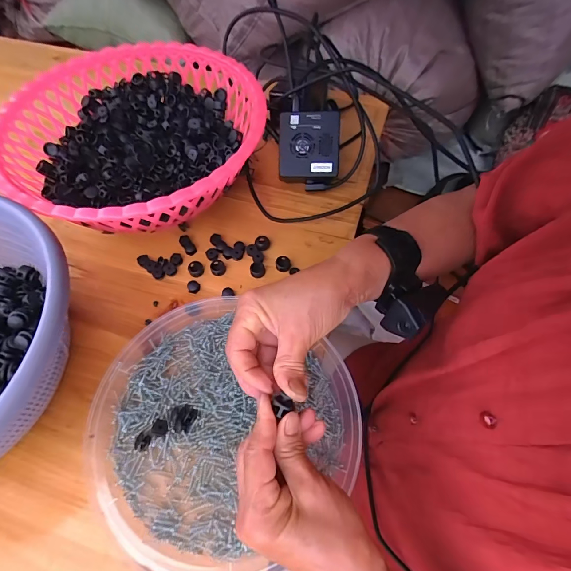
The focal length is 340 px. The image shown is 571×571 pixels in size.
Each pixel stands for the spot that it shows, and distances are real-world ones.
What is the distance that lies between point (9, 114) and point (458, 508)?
0.587 metres

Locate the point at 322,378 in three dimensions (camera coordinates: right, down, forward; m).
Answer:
(0.034, 0.090, 0.328)

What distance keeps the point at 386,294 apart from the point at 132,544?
289 millimetres

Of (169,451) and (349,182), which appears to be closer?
(169,451)

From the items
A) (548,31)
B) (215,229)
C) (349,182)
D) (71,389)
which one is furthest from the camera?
(548,31)

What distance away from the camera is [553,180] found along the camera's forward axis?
0.905ft

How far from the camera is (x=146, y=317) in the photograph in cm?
36.7

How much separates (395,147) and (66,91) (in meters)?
0.618

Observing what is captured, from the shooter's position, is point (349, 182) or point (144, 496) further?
point (349, 182)

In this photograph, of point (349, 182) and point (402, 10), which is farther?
point (402, 10)

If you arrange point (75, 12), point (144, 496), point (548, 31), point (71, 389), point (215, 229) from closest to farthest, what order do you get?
point (144, 496) → point (71, 389) → point (215, 229) → point (548, 31) → point (75, 12)

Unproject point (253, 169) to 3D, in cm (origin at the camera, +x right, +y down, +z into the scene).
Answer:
(-4.6, -16.3, 48.6)

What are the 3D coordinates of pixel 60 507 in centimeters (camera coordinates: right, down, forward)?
(-19.1, 18.8, 27.8)

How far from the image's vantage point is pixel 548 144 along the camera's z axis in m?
0.275

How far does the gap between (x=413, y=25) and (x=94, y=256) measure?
0.669 meters

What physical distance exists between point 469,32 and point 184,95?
571 millimetres

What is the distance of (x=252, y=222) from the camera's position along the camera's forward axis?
0.435 metres

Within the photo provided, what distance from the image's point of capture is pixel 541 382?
224 millimetres

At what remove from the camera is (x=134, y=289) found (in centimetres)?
38.4

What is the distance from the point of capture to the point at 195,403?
1.026ft

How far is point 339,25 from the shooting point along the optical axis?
664mm

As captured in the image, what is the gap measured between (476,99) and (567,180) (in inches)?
23.17

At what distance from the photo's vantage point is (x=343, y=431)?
29.9 cm
